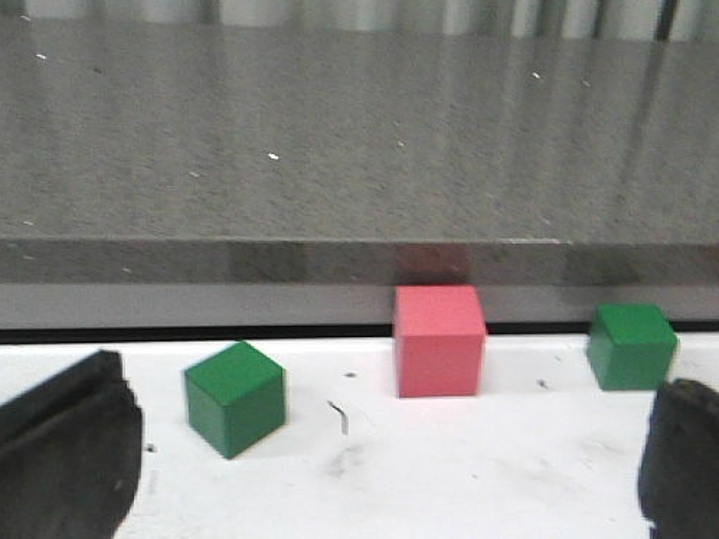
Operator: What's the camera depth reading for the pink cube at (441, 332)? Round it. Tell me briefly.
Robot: Roughly 19 inches from the viewpoint.
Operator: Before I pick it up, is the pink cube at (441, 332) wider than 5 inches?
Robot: No.
